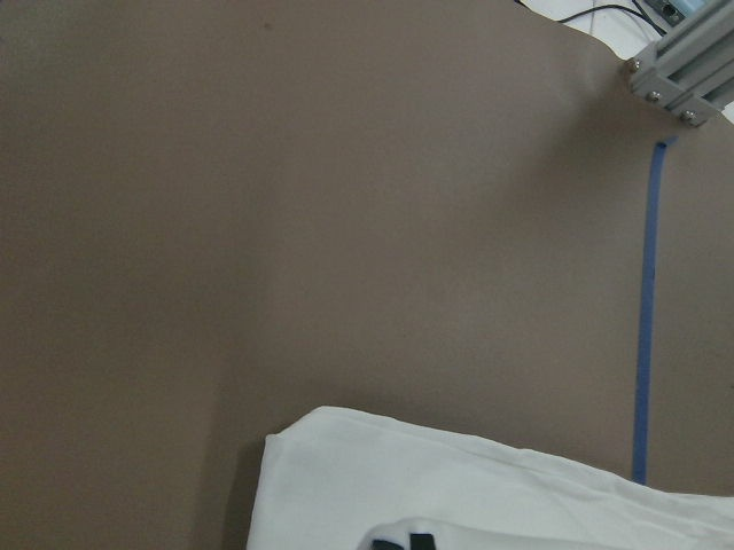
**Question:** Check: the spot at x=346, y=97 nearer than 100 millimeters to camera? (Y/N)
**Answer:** N.

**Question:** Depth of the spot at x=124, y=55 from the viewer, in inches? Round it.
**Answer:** 10 inches.

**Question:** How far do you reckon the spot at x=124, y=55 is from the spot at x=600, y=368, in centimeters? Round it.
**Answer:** 31 centimeters.

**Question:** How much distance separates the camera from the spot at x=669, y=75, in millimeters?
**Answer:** 362 millimeters.

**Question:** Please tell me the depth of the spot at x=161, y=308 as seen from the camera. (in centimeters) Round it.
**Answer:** 24 centimeters.

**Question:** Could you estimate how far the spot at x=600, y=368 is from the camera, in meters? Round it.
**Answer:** 0.31 meters.

